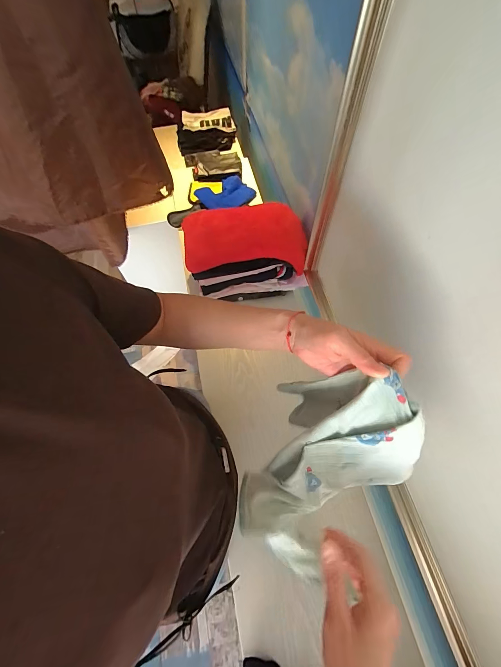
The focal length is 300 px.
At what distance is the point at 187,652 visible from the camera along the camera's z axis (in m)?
1.013

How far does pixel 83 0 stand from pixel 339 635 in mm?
816

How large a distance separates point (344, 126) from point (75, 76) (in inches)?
15.43

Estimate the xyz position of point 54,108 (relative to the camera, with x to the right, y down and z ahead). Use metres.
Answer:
(-0.287, -0.330, 0.441)

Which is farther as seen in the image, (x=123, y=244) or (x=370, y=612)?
(x=123, y=244)

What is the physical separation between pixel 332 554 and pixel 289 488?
0.084 metres

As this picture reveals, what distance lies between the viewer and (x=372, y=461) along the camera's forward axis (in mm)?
317

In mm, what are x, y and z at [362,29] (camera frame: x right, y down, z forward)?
(129, -350, 344)

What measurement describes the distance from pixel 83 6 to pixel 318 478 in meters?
0.738

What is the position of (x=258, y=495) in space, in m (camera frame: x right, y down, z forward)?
(0.010, 0.207, 0.384)

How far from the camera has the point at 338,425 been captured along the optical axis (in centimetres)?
33.4

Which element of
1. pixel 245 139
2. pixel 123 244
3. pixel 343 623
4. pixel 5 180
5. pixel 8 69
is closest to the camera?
pixel 343 623

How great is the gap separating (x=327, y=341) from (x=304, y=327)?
0.130ft

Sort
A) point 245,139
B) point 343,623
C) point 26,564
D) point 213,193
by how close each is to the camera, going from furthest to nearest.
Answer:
point 245,139
point 213,193
point 343,623
point 26,564

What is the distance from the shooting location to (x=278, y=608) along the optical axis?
0.509m

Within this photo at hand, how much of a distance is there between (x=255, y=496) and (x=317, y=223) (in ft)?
1.704

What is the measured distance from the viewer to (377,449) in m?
0.305

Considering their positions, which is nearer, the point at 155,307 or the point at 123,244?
the point at 155,307

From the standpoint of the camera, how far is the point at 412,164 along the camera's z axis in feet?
1.462

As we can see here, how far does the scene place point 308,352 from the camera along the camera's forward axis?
359 millimetres

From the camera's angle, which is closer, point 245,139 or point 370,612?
point 370,612

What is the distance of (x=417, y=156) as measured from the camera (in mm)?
437

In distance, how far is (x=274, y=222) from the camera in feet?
2.320
